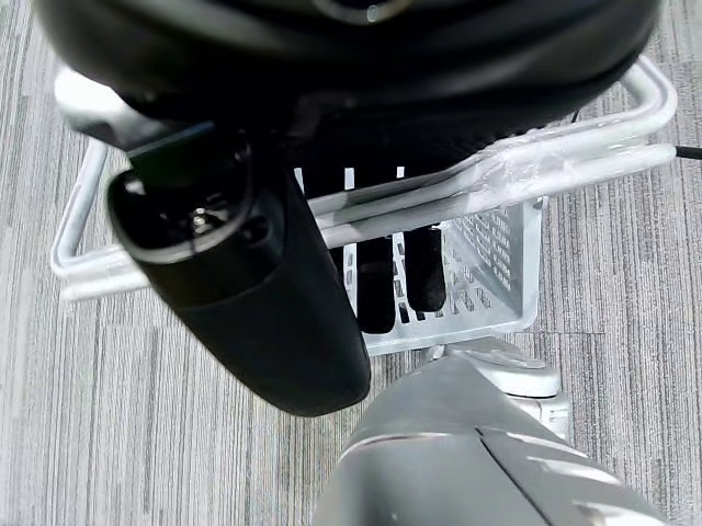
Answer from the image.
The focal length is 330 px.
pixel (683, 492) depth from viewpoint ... 0.517 m.
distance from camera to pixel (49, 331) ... 0.749 m.
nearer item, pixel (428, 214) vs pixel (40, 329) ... Pixel (428, 214).
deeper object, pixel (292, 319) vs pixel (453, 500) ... Pixel (453, 500).
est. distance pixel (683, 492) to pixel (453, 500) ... 0.713 m.
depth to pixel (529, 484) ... 0.112 m.
